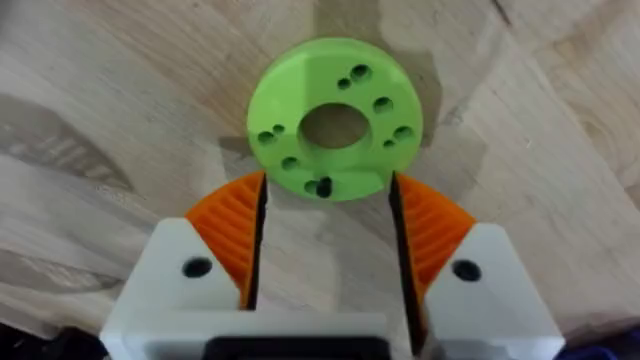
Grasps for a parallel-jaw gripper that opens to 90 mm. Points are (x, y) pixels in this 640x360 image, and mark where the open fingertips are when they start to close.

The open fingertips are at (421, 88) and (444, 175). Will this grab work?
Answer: No

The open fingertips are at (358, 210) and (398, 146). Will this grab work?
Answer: No

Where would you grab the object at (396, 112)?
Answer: [[231, 119], [330, 118]]

